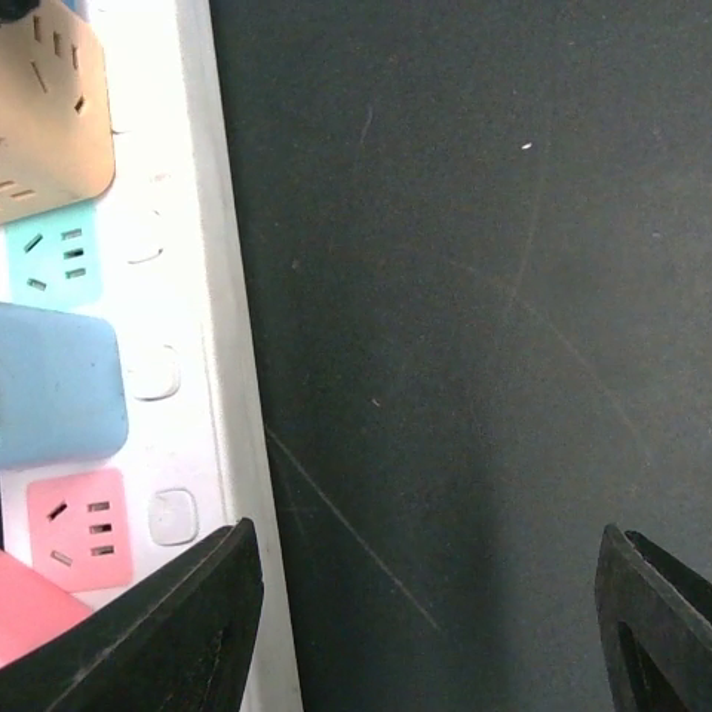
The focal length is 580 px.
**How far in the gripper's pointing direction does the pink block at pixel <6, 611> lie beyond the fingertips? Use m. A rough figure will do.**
Something like 0.03 metres.

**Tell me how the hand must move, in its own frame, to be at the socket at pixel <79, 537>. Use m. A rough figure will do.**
Go 0.10 metres left, 0.05 metres down and 0.06 metres forward.

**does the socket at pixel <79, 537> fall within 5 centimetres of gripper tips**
No

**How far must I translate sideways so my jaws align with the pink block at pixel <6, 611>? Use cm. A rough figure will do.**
Something like 11 centimetres left.

